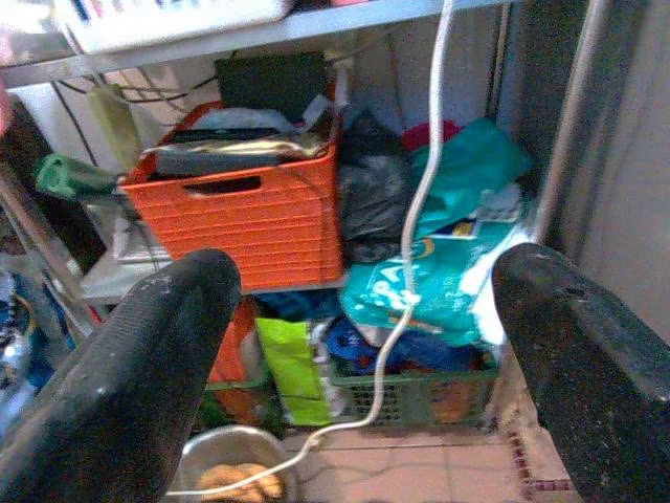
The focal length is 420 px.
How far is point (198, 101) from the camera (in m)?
0.87
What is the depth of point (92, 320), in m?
0.80
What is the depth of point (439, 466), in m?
0.87
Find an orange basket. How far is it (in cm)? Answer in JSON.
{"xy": [270, 215], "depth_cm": 56.5}
